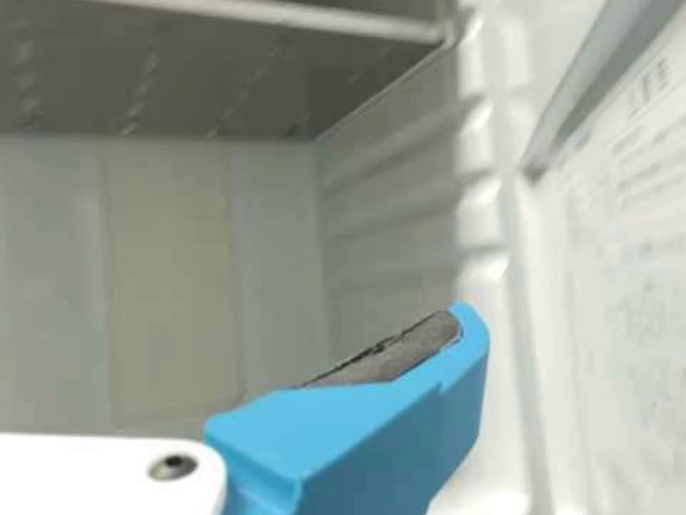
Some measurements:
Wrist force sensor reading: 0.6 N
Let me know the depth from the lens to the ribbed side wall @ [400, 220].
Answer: 45.6 cm
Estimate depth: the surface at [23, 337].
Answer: 49.3 cm
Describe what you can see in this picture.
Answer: A pale compartment resembling the inside of a fridge is seen with a grey shelf at the top, ridges along the side wall, and a panel with blurry printing on the right, while part of a gripper reaches in from the bottom.
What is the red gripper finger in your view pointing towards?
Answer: The gripper finger is blue, not red, and it points up and to the right towards the ribbed side wall.
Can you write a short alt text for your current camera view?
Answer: A robot gripper finger with a worn dark pad in front of a pale, mostly empty compartment with ridged walls and a shelf.
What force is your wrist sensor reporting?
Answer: 0.6 N
